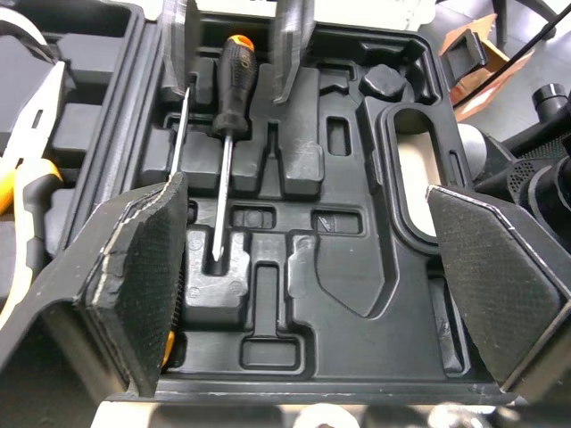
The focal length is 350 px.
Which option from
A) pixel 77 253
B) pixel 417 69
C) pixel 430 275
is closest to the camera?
pixel 77 253

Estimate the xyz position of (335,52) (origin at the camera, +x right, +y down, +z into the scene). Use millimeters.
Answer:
(36, -115, 248)

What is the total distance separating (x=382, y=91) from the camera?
23.0 centimetres

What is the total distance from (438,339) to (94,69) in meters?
0.241

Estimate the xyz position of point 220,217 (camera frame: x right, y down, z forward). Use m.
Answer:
(-0.033, 0.002, 0.176)

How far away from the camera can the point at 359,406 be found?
133mm

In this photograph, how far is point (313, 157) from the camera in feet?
0.642

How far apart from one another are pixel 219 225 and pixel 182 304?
0.139 feet

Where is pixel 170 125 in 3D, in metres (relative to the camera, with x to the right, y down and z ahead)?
(-0.070, -0.053, 0.210)

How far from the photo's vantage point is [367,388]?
0.140m

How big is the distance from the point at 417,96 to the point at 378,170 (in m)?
0.081

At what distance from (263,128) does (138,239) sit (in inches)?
5.96

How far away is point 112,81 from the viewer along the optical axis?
0.657 ft

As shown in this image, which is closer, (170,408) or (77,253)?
(77,253)

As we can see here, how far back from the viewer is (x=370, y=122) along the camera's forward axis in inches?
8.30

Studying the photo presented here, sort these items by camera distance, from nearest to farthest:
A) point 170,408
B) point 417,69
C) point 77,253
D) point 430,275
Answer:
point 77,253 < point 170,408 < point 430,275 < point 417,69

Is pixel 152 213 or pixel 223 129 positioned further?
pixel 223 129

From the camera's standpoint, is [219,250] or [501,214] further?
[219,250]

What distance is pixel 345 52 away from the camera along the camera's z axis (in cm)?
24.8

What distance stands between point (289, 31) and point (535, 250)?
121 mm

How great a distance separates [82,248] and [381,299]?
0.137 metres

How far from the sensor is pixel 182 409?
0.130m

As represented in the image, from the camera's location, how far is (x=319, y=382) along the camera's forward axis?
0.139m
